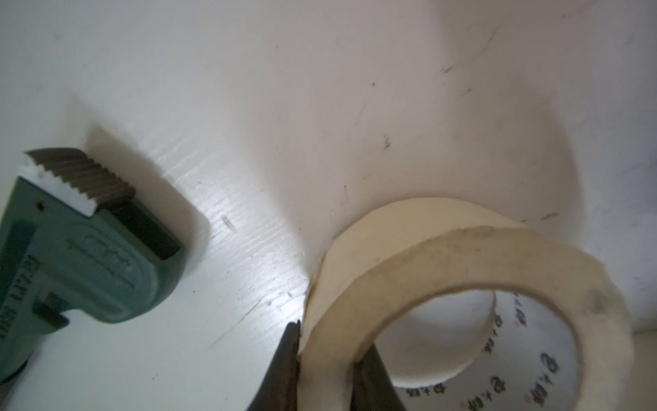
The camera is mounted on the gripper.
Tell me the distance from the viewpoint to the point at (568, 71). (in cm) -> The depth of the point at (568, 71) is 8.7 centimeters.
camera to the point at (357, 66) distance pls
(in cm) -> From the lens, the point at (357, 66) is about 8.6 centimeters away.
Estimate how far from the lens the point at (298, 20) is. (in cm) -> The distance from the camera to the point at (298, 20) is 8.1 centimeters.
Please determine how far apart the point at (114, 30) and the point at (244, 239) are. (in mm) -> Straight-line distance, the point at (114, 30) to the point at (244, 239): 86 millimeters.
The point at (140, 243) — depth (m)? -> The point at (140, 243) sits 0.086 meters from the camera.
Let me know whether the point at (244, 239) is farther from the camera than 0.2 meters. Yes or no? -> no
